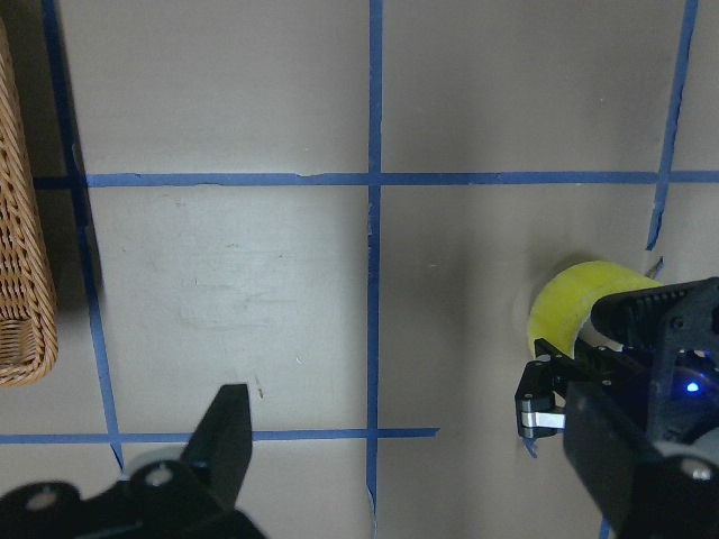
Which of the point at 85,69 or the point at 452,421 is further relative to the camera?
the point at 452,421

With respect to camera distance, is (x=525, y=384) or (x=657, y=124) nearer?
(x=525, y=384)

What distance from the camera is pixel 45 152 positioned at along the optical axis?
40.8 centimetres

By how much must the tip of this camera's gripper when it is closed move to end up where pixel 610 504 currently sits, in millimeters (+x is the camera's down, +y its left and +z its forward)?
(14, -42, -43)

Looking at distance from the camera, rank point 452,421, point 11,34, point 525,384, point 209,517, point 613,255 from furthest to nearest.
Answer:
1. point 452,421
2. point 613,255
3. point 11,34
4. point 525,384
5. point 209,517

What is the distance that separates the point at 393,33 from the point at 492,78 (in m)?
0.083

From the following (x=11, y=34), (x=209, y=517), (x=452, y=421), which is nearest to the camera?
(x=209, y=517)

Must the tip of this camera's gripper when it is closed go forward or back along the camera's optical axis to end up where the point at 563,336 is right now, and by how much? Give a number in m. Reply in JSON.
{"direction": "forward", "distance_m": 0.220}

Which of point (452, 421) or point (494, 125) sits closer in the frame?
point (494, 125)

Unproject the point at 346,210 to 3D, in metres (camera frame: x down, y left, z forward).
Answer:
(-0.047, 0.018, 0.430)

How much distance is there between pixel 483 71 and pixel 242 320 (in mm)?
284

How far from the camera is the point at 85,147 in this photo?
408 mm

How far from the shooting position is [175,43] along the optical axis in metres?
0.389

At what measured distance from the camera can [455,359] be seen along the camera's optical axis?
0.472 m

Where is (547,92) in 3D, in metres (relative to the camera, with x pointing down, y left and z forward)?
(-0.137, -0.140, 0.410)

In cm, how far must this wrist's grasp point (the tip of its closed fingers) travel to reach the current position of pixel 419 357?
31.6

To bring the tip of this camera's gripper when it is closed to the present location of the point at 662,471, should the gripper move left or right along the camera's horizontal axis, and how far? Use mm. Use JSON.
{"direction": "right", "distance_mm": 46}

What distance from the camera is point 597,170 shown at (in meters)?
0.428

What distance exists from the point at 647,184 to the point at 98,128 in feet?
1.448

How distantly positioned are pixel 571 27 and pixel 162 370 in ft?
1.436

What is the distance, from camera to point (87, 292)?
0.442 m

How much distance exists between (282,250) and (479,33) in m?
0.229

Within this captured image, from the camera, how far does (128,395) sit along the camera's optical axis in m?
0.471

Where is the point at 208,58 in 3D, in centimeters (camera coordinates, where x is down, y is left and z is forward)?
(-15.7, 12.0, 39.3)

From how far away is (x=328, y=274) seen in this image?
0.446m

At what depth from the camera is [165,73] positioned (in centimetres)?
39.5

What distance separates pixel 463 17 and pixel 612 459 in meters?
0.360
